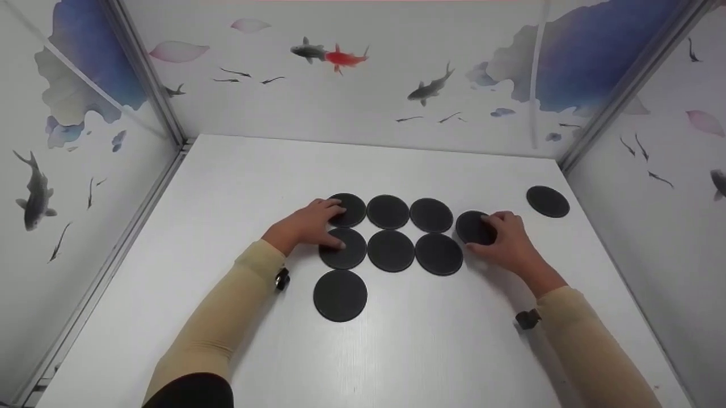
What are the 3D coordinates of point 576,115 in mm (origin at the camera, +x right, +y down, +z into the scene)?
(605, -242, 834)

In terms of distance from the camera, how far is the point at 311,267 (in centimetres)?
65.8

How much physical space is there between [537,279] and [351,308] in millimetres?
356

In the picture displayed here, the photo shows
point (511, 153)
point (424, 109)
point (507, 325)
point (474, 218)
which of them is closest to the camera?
point (507, 325)

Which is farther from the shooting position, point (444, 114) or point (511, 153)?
point (511, 153)

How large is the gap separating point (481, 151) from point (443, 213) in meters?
0.31

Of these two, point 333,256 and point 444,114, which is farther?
point 444,114

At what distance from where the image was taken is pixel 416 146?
3.113 ft

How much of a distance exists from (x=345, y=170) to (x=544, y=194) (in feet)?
2.43

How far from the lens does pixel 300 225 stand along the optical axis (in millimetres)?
615

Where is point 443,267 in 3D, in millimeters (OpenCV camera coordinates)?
(192, 144, 675)

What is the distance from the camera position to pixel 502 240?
0.62 metres

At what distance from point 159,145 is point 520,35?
38.63 inches

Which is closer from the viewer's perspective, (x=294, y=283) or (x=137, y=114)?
(x=294, y=283)

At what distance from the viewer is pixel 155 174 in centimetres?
84.5

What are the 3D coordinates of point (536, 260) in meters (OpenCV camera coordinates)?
(0.344, 0.109, 0.580)

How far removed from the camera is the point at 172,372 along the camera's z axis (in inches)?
14.92

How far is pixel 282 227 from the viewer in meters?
0.60

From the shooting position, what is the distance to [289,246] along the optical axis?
581 mm

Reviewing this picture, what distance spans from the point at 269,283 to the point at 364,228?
26.9 centimetres

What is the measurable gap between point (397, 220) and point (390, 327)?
26.4cm

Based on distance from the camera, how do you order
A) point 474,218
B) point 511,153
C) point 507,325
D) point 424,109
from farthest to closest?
1. point 511,153
2. point 424,109
3. point 474,218
4. point 507,325

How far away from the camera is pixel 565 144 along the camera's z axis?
905mm
